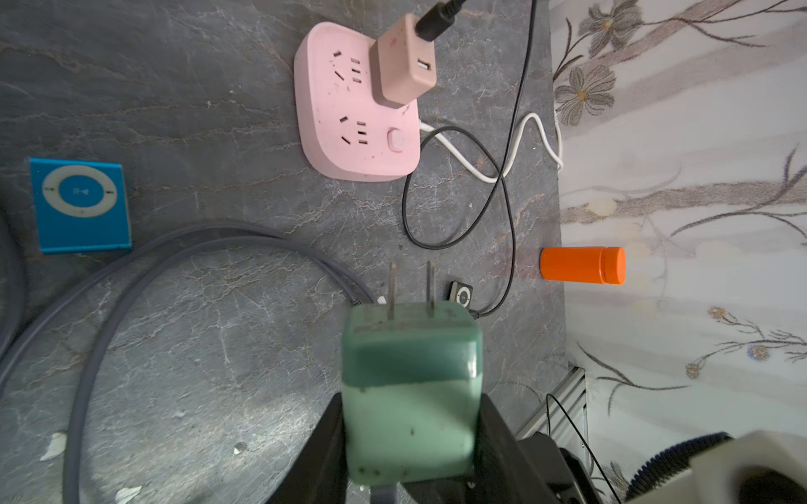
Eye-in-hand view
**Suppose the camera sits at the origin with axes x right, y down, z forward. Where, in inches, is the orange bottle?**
(10.5, 0.9, 17.2)

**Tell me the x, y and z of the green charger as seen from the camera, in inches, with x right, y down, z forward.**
(0.0, 0.9, 2.8)

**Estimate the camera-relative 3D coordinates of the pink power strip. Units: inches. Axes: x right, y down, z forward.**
(-1.7, -3.3, 8.0)

